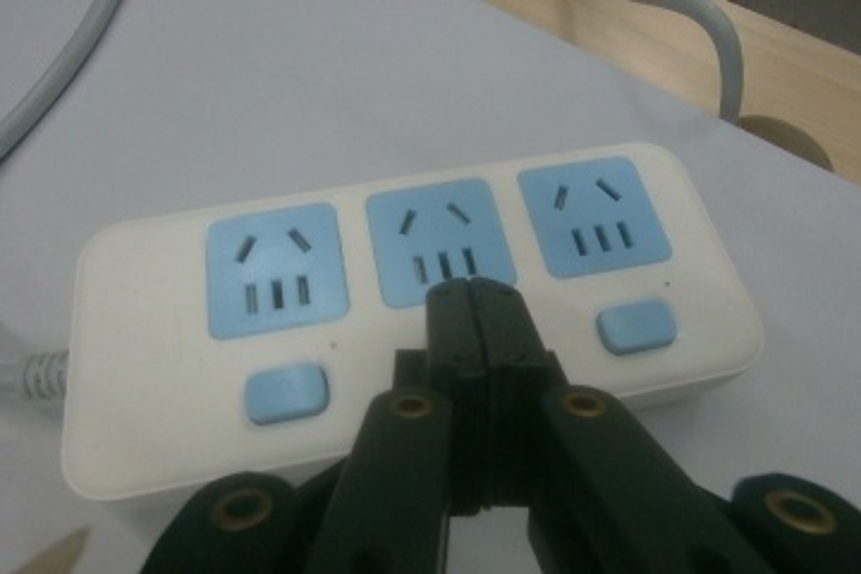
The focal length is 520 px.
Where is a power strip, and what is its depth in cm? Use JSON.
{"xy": [249, 307], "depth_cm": 12.6}
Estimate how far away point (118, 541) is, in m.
0.131
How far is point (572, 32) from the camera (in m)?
0.241
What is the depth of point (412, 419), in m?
0.069
